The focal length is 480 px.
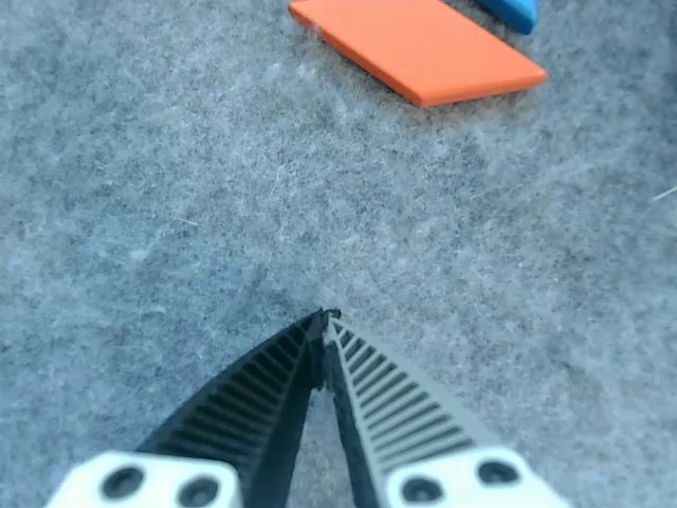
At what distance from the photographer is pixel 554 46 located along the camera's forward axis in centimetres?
13.8

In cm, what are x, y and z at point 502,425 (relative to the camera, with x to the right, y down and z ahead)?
(4.5, 4.6, 13.0)

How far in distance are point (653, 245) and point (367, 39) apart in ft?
0.317

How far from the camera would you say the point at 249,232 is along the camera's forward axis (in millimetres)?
142

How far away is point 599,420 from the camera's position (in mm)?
128

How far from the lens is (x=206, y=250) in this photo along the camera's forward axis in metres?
0.143

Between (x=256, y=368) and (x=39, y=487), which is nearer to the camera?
(x=256, y=368)

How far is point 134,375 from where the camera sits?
0.142 m

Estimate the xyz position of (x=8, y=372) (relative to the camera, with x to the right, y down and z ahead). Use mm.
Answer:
(-101, 36, 147)

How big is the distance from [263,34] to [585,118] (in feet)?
0.320

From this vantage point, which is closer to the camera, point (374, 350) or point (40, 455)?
point (374, 350)

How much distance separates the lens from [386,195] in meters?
0.139

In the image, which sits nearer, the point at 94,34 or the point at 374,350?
the point at 374,350

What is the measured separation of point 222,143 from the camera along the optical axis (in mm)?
145

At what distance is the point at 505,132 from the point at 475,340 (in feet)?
0.196

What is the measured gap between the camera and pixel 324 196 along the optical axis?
141mm

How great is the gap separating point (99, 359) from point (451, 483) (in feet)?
0.377
